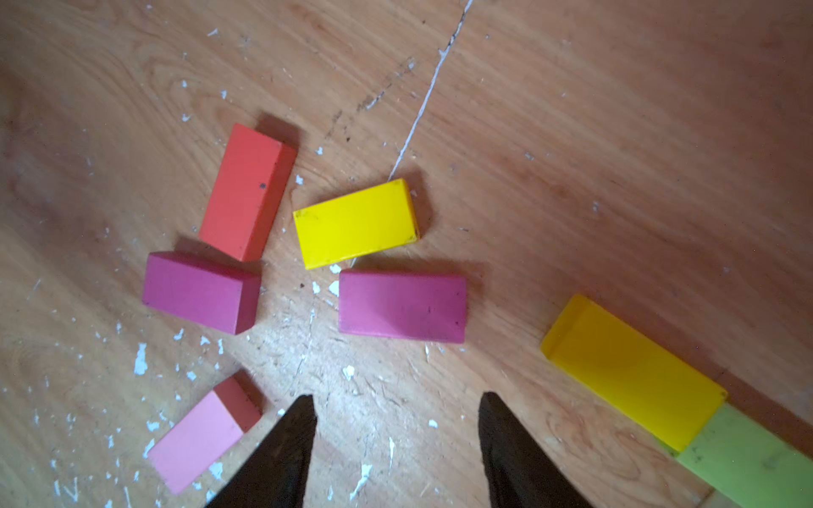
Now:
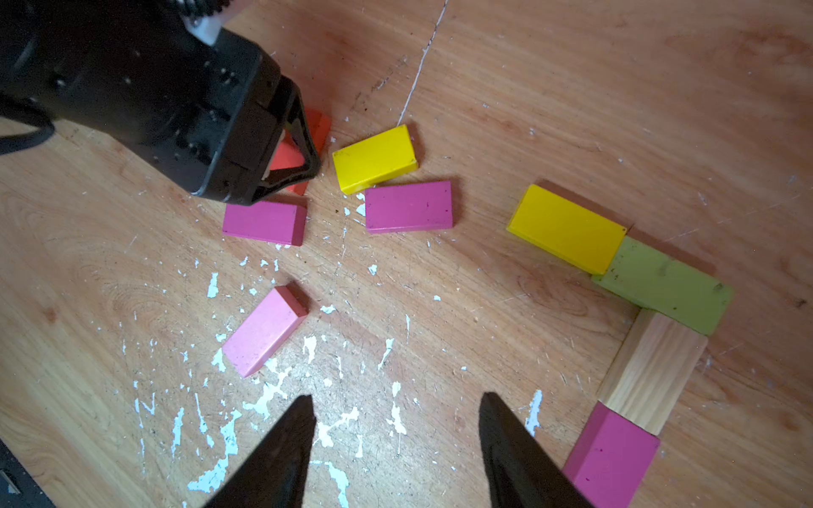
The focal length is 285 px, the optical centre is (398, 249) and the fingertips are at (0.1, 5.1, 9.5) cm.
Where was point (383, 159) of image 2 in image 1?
[367, 230]
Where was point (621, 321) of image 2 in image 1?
[685, 496]
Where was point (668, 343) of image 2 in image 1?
out of view
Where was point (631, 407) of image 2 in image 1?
out of view
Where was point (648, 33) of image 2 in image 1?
[810, 64]
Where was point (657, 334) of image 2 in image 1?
out of view
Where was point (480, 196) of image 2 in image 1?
[507, 293]
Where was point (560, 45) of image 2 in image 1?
[661, 69]
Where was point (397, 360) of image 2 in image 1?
[375, 492]
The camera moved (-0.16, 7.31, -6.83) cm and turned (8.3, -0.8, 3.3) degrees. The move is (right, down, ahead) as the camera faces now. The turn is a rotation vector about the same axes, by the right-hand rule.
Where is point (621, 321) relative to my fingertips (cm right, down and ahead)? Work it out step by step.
Same point in image 1: (685, 496)
Lens distortion: small
Without the rotation = (685, 496) rotated by (-8.3, 0.8, -3.3) degrees = (756, 563)
Parallax in y = 563 − 321 = 242 px
Pixels from centre = 563 − 249 = 314 px
Depth = (focal length × move down − pixels from centre × move ahead) ÷ parallax = (285 × 7.31 − 314 × (-6.83)) ÷ 242 = (2083.35 − (-2144.62)) ÷ 242 = 4227.97 ÷ 242 = 17.5 cm
Right of the camera ≈ 13.7 cm
Down from the camera ≈ 4.1 cm
Offset = (right, down, depth) − fingertips = (13.7, 4.1, 17.5) − (0.1, 5.1, 9.5) = (13.6, -1.0, 8.0) cm
If I closed now, would that point be between the fingertips? no
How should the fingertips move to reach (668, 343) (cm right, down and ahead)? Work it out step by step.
Same point in image 1: out of view, so can't triangulate
Depth ≈ 16.4 cm
Right of the camera ≈ 15.6 cm
Down from the camera ≈ 5.1 cm
Offset = (right, down, depth) − fingertips = (15.6, 5.1, 16.4) − (0.1, 5.1, 9.5) = (15.5, 0.0, 6.9) cm
If I closed now, would that point be between the fingertips? no
